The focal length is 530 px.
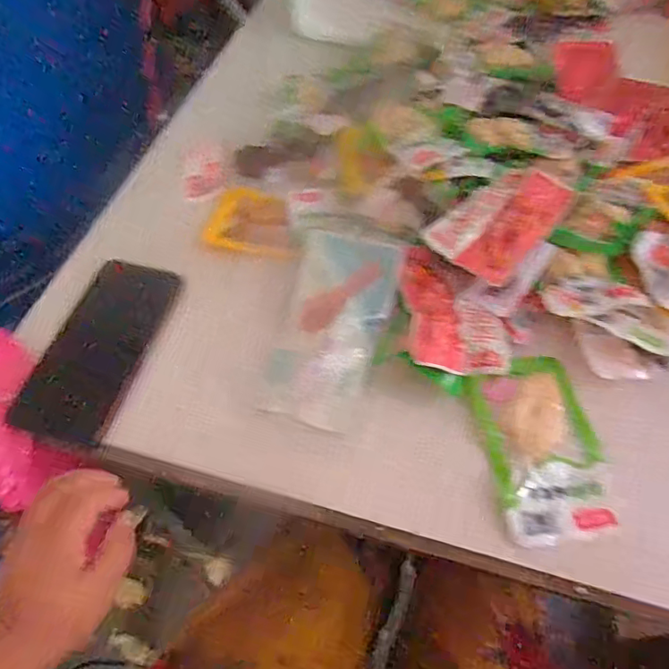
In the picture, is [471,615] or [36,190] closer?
[471,615]

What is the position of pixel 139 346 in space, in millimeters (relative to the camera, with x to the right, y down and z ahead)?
(-157, 10, 431)

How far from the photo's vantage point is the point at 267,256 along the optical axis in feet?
1.54

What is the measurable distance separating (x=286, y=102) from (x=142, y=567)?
461 millimetres

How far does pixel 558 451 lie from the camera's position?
1.271ft

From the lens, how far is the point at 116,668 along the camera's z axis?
0.33m

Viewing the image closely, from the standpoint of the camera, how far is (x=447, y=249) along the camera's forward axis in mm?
449

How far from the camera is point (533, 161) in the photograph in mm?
501

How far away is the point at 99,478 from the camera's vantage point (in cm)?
34.8

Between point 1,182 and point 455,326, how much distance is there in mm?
636

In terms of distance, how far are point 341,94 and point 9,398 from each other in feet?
1.39

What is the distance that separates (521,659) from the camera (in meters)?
0.40

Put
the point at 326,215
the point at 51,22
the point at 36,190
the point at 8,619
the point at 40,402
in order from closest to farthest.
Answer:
1. the point at 8,619
2. the point at 40,402
3. the point at 326,215
4. the point at 51,22
5. the point at 36,190

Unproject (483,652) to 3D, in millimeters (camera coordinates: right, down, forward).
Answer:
(113, 241, 404)

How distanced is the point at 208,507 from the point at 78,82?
633 mm

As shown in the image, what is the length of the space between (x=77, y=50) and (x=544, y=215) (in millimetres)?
640

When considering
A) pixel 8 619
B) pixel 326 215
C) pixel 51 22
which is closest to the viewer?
pixel 8 619

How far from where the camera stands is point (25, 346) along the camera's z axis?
0.42 meters

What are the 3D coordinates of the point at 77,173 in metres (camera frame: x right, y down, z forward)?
(-0.373, -0.234, 0.774)

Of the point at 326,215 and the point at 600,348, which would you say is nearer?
the point at 600,348

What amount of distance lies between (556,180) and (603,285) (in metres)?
0.12

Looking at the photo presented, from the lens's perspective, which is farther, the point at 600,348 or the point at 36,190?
the point at 36,190

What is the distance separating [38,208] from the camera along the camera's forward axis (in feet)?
2.48
